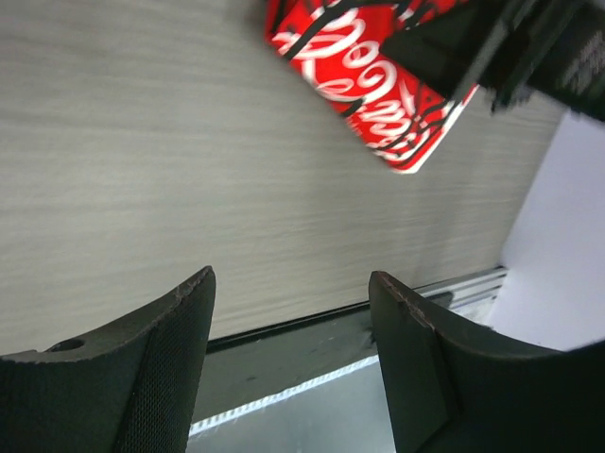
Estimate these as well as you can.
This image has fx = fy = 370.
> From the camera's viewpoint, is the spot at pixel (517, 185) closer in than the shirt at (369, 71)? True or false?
False.
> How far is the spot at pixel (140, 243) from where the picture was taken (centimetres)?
31.7
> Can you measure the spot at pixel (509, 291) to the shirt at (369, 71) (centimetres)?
70.7
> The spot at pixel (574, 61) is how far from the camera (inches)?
8.8
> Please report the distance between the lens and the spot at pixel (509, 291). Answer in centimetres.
82.4
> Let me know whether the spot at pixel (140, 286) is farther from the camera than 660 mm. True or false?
False.
